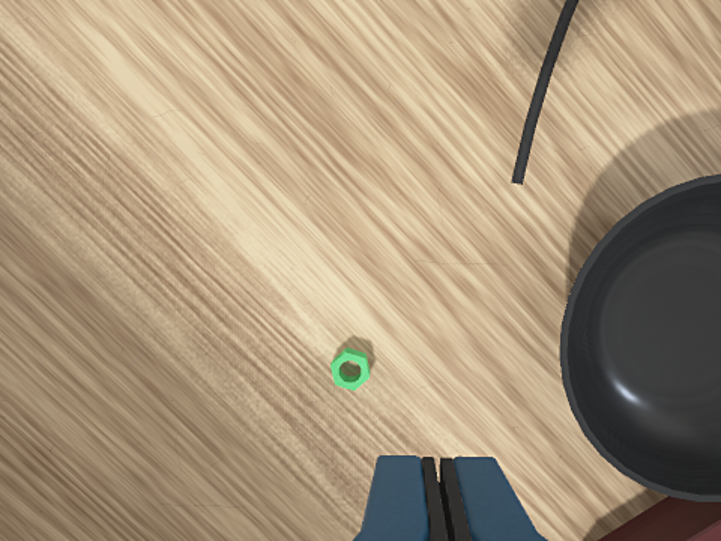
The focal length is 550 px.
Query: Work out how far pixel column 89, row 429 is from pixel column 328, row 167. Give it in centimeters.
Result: Roughly 16.7 centimeters.
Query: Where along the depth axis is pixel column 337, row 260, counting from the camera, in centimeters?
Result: Roughly 25.3 centimeters.
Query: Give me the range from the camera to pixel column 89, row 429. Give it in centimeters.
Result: Roughly 27.0 centimeters.
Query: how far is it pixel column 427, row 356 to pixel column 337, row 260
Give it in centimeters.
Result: Roughly 6.1 centimeters.
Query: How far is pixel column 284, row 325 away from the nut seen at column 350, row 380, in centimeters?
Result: Roughly 4.0 centimeters.
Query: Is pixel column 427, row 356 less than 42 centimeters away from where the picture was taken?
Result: Yes.
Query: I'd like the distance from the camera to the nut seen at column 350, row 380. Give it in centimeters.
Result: Roughly 25.4 centimeters.
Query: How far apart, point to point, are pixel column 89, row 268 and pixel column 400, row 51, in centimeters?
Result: Roughly 17.0 centimeters.
